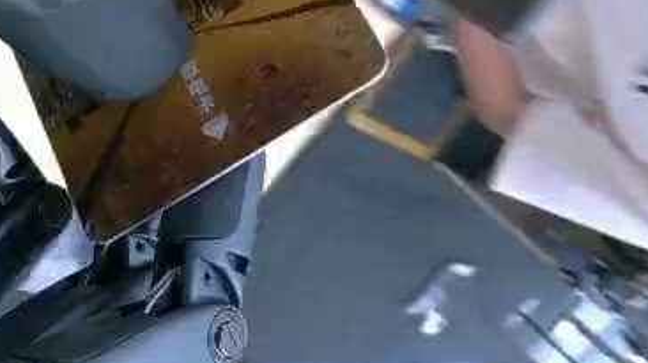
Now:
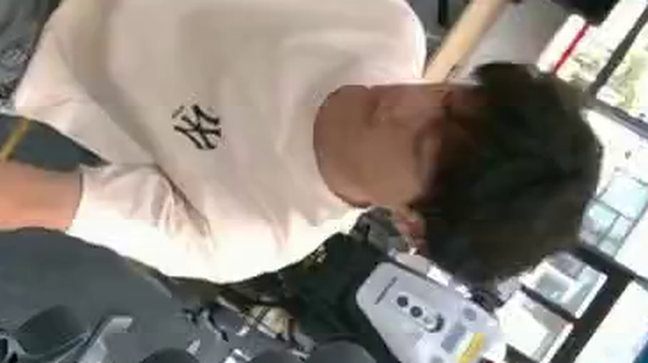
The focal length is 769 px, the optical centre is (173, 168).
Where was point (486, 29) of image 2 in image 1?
out of view
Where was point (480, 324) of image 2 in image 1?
out of view
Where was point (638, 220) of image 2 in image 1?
out of view
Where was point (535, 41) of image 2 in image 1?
out of view
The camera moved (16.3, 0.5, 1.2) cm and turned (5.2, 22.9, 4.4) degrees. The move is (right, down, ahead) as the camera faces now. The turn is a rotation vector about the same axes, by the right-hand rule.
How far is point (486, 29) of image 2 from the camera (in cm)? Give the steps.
In image 1: out of view, so can't triangulate
Estimated depth ~ 296.4 cm
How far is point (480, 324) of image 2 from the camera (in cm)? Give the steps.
In image 1: out of view, so can't triangulate
Estimated depth ~ 196.2 cm
